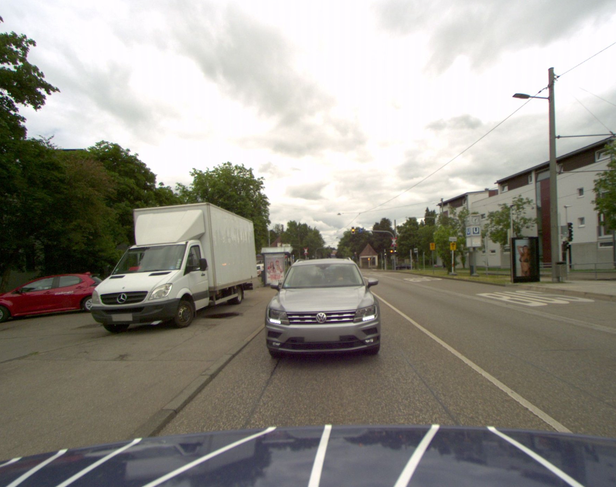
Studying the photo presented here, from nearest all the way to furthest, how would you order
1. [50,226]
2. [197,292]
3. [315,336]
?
[315,336]
[197,292]
[50,226]

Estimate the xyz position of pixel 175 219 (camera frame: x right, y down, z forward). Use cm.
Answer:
(-374, -65, 945)

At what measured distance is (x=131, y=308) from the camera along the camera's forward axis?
7.04 meters

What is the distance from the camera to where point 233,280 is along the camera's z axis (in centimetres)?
1111

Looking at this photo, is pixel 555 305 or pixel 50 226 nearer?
pixel 555 305

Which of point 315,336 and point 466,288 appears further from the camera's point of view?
point 466,288

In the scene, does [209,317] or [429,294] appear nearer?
[209,317]

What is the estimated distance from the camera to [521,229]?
1271 inches

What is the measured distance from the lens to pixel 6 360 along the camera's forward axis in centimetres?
642

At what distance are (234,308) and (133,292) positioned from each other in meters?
5.05

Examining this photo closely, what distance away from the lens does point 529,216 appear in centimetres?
3387

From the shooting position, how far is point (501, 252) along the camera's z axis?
39157 mm

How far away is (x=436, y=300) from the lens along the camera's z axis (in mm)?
12326

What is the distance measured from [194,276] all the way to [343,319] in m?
5.24

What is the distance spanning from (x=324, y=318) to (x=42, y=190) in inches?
639

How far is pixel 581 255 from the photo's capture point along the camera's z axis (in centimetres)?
2758

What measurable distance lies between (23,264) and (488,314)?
2149cm

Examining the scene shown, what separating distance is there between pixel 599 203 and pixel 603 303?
65.8 feet

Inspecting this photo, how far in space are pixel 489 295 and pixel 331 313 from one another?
11738 millimetres

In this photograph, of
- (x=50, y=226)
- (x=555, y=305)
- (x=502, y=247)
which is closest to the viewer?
(x=555, y=305)

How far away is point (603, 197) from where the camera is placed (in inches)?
880

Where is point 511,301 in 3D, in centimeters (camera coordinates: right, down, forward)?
(766, 217, 1130)

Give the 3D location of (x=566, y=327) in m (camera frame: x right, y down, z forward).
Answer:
(6.23, 2.02, 7.09)
